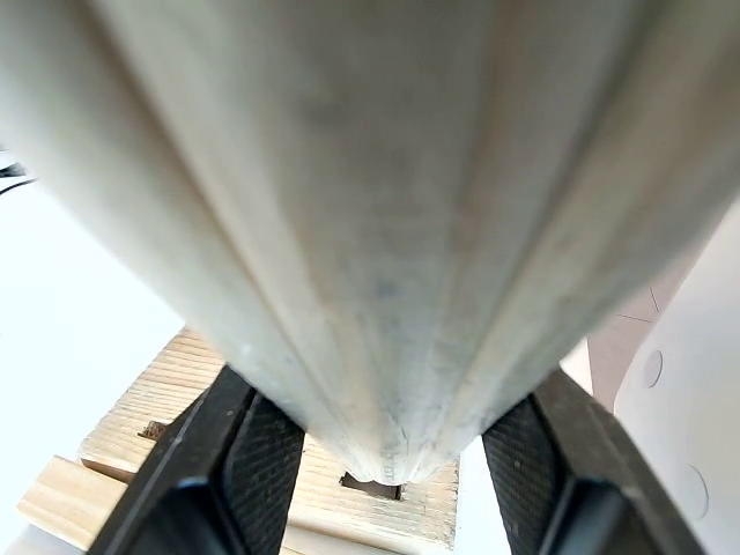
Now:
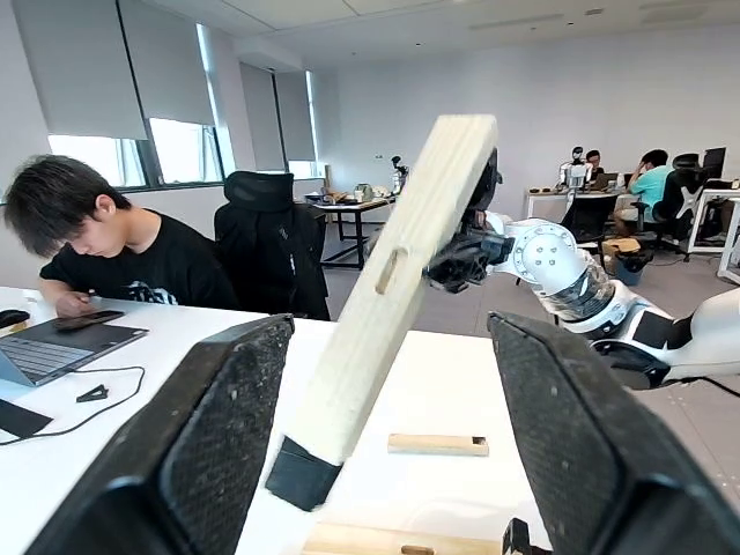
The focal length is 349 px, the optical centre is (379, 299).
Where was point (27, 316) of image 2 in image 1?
out of view
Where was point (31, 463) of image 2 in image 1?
out of view
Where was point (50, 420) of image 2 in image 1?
out of view
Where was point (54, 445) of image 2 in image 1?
out of view
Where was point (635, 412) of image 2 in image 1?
on the gripper
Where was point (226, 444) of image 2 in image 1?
on the gripper
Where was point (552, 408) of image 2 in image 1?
on the gripper
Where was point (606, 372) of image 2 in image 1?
on the gripper
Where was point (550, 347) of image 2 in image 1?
on the gripper
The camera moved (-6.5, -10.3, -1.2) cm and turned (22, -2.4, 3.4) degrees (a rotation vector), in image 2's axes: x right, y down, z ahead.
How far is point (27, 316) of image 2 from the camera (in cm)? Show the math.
Match in image 1: out of view, so can't triangulate
Depth ≈ 90.9 cm
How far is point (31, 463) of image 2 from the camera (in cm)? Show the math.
Match in image 1: out of view, so can't triangulate
Depth ≈ 47.7 cm
